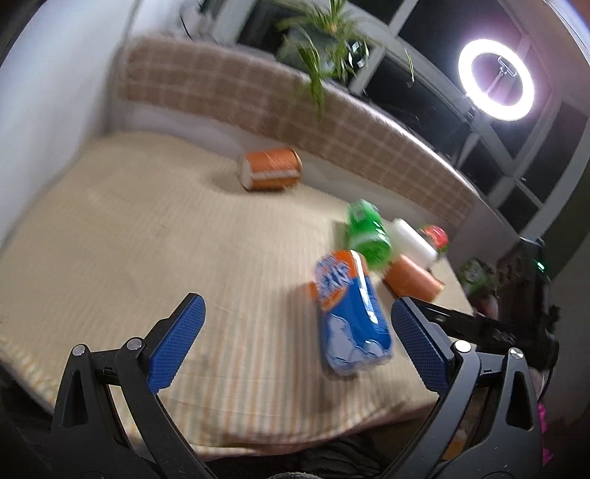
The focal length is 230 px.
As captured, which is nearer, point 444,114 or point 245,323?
point 245,323

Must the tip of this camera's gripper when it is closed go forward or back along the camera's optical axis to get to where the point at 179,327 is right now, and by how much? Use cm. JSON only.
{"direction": "back", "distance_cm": 5.1}

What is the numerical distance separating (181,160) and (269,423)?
0.407 m

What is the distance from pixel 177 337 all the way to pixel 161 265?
0.553 feet

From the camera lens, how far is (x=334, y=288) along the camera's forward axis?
227 mm

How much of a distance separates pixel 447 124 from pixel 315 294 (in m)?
1.509

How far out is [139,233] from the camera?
0.738 feet

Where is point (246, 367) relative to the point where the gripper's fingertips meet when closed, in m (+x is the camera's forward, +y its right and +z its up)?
(0.052, -0.045, -0.089)

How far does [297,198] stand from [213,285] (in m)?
0.250

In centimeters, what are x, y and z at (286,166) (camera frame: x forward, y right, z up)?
(37.1, -1.4, 11.6)

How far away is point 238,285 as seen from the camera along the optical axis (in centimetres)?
24.4

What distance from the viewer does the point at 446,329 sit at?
123 mm

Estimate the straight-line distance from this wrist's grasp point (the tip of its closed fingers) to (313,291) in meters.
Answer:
0.164

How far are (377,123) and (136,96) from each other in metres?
0.507

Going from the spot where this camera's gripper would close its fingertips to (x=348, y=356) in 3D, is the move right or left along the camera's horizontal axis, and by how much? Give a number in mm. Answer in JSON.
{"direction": "right", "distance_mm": 48}

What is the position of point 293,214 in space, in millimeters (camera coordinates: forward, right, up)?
(387, -2, 36)

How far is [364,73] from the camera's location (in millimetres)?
944

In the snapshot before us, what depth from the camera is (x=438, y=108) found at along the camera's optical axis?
104.3cm

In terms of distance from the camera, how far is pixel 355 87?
3.295ft

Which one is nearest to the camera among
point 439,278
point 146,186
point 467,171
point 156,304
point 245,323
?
point 156,304

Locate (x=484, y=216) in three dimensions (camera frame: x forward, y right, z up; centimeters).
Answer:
(59.9, 67.9, 6.8)

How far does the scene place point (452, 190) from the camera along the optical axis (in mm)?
517

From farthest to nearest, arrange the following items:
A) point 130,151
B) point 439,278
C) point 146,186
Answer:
point 439,278
point 130,151
point 146,186

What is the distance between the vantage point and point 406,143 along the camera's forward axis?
42.8cm

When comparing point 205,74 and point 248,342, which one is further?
point 205,74

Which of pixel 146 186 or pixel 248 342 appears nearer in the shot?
pixel 248 342

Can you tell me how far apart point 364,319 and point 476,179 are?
211.4cm
